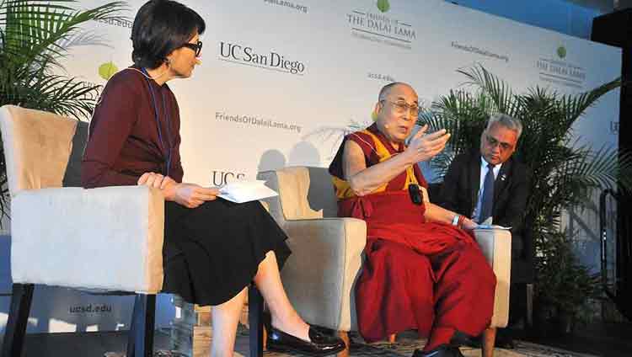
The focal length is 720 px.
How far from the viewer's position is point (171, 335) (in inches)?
128

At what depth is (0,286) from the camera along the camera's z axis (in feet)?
11.7

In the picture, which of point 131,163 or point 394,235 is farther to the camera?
point 394,235

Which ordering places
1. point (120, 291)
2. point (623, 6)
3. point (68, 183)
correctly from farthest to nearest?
point (623, 6) > point (68, 183) > point (120, 291)

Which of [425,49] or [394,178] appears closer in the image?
[394,178]

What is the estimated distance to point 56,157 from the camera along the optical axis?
8.41 feet

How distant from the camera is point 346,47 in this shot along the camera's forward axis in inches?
195

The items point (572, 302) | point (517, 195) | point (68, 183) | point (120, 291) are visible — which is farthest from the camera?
point (572, 302)

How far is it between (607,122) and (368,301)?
4542mm

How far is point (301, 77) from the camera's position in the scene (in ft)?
15.5

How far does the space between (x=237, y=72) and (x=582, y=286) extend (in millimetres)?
2819

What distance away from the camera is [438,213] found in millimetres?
3295

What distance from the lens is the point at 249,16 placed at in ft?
14.7

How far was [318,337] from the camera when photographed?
240cm

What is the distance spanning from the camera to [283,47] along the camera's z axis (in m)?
4.64

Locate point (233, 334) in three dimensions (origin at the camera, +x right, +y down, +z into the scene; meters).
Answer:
(-0.27, 0.51, 2.35)

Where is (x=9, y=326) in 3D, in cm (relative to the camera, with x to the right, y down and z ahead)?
(-102, 49, 240)

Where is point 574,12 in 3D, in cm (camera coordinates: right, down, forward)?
(248, -160, 689)

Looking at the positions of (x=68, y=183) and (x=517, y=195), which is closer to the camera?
(x=68, y=183)

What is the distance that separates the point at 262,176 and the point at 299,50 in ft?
5.64

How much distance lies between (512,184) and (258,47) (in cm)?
176

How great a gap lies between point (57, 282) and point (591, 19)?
6.17 meters

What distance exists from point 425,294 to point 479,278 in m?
0.24
